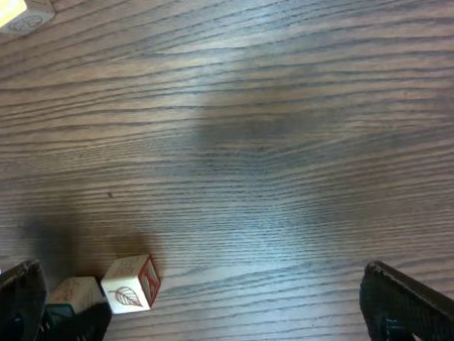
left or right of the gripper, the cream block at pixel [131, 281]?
left
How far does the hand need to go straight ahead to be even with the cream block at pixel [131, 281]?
10.3 centimetres along the approach axis.
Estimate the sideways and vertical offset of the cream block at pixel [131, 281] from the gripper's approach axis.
You'd move 5.1 centimetres left and 10.6 centimetres down.
